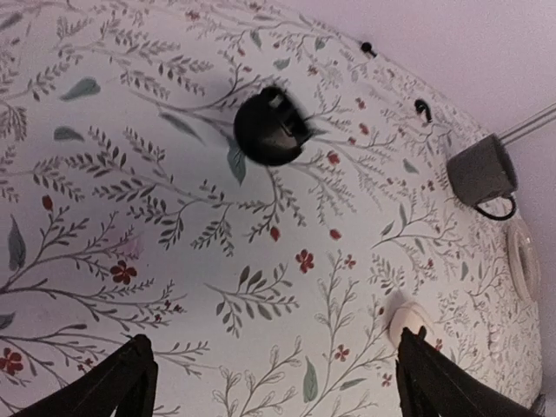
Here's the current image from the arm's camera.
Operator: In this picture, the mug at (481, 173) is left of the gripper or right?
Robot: Right.
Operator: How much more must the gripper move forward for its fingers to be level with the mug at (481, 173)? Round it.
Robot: About 0.26 m.
